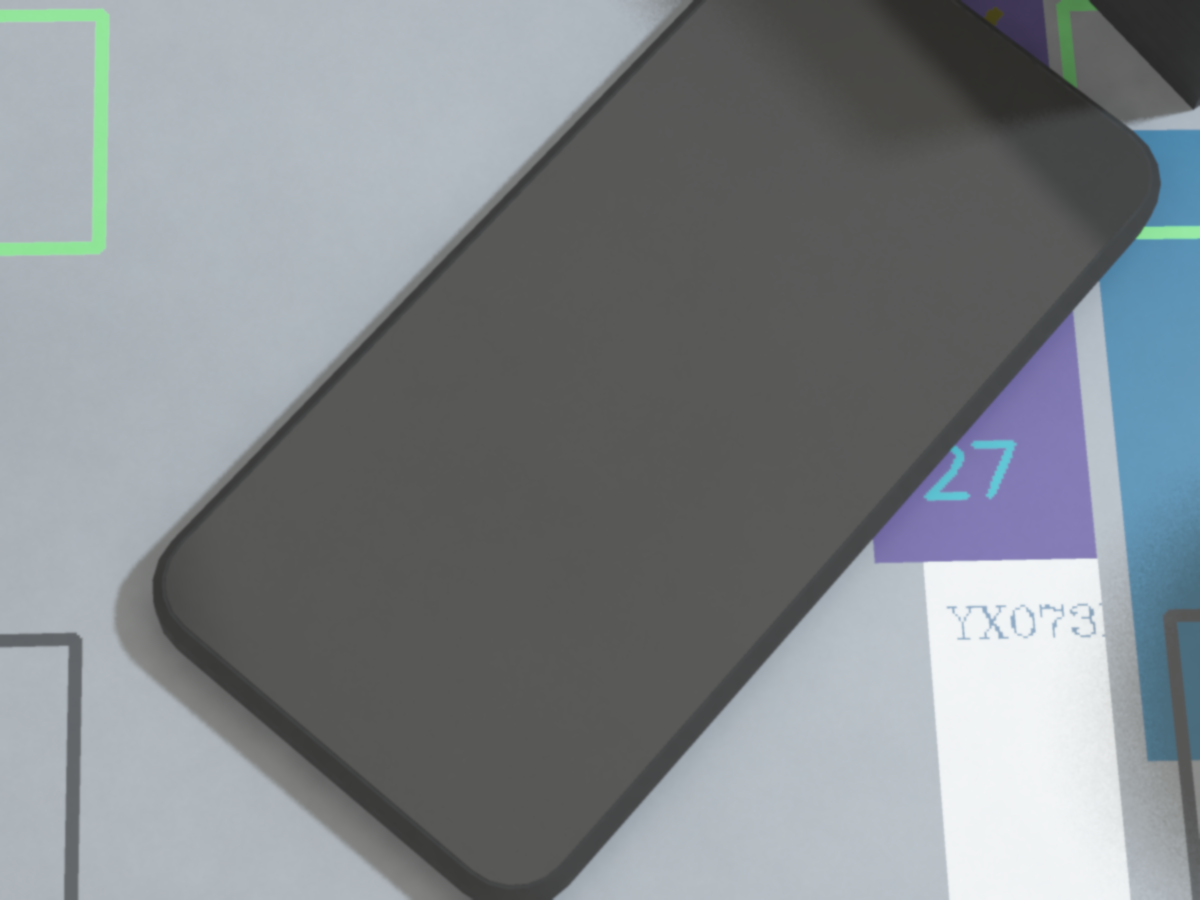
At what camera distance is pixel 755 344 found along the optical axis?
0.487 meters

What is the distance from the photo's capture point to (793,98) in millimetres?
502

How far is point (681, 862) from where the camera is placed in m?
0.468

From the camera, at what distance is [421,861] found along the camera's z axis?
0.466m

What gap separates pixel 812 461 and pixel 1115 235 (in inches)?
2.31

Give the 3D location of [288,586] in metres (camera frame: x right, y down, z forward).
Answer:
(-0.044, 0.019, 0.471)

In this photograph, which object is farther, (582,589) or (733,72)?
(733,72)

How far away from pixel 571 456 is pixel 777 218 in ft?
0.159

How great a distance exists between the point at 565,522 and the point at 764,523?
2.8 centimetres

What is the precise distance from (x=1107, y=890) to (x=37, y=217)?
0.602ft

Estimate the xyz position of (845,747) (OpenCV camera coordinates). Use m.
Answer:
(0.035, 0.042, 0.475)

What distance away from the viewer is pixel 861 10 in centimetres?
50.8

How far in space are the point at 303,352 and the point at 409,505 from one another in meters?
0.032

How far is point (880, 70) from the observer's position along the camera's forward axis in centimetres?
50.5

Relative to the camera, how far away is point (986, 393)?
1.599ft

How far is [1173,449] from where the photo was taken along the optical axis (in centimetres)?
49.4

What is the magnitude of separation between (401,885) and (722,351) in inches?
3.53

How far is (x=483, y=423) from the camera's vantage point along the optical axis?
1.578ft

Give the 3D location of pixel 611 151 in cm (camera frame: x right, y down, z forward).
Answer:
(0.2, -4.4, 49.7)
